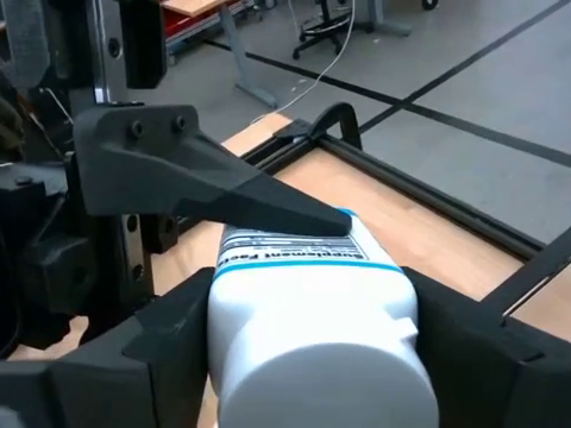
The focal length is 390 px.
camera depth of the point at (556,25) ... 2.368 m.
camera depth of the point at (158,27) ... 0.145 m.
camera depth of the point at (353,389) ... 0.068 m.
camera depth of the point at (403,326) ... 0.079 m.
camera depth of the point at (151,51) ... 0.148 m.
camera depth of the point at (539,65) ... 2.120 m.
